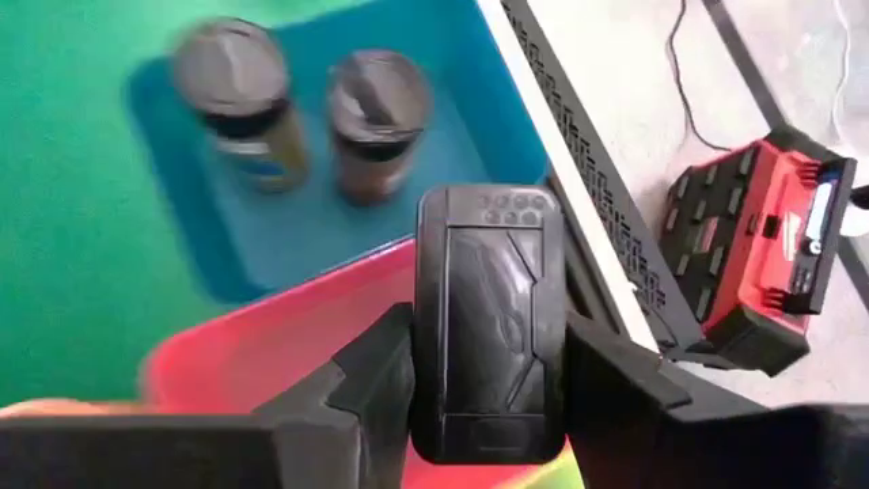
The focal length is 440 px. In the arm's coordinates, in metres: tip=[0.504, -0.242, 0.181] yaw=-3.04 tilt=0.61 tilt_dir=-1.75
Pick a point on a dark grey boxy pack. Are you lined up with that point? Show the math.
Dark grey boxy pack: pixel (486, 319)
Going straight down, the gripper lands at: (480, 322)
Gap right in the image ≈ -0.005 m
Gap up in the image ≈ 0.000 m
Image right, in the arm's axes = (cos(yaw), sin(yaw)) = (cos(-3.04), sin(-3.04)) = (-0.995, -0.101)
Image up, in the arm's axes = (-sin(yaw), cos(yaw)) = (0.101, -0.995)
Move = gap right * image right + gap up * image up = -0.005 * (-0.995, -0.101) + 0.000 * (0.101, -0.995) = (0.005, 0.001) m
New position = tip + move = (0.504, -0.242) + (0.005, 0.001) = (0.509, -0.241) m
Length of the move = sqrt(0.005^2 + 0.001^2) = 0.005 m
Lined up (within 0.02 m)? 0.005 < 0.02, so yes
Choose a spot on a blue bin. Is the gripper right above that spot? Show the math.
Blue bin: pixel (312, 204)
Going straight down, the gripper lands at: (480, 322)
Gap right in the image ≈ -0.058 m
Gap up in the image ≈ 0.082 m
Image right, in the arm's axes = (cos(yaw), sin(yaw)) = (cos(-3.04), sin(-3.04)) = (-0.995, -0.101)
Image up, in the arm's axes = (-sin(yaw), cos(yaw)) = (0.101, -0.995)
Move = gap right * image right + gap up * image up = -0.058 * (-0.995, -0.101) + 0.082 * (0.101, -0.995) = (0.066, -0.076) m
New position = tip + move = (0.504, -0.242) + (0.066, -0.076) = (0.570, -0.318) m
Length of the move = sqrt(0.066^2 + (-0.076)^2) = 0.101 m
Lined up (within 0.02 m)? 0.101 >= 0.02, so no
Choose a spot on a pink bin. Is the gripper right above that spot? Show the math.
Pink bin: pixel (258, 367)
Going straight down, the gripper lands at: (480, 322)
Gap right in the image ≈ -0.083 m
Gap up in the image ≈ -0.018 m
Image right, in the arm's axes = (cos(yaw), sin(yaw)) = (cos(-3.04), sin(-3.04)) = (-0.995, -0.101)
Image up, in the arm's axes = (-sin(yaw), cos(yaw)) = (0.101, -0.995)
Move = gap right * image right + gap up * image up = -0.083 * (-0.995, -0.101) + (-0.018) * (0.101, -0.995) = (0.081, 0.026) m
New position = tip + move = (0.504, -0.242) + (0.081, 0.026) = (0.585, -0.216) m
Length of the move = sqrt(0.081^2 + 0.026^2) = 0.085 m
Lined up (within 0.02 m)? 0.085 >= 0.02, so no
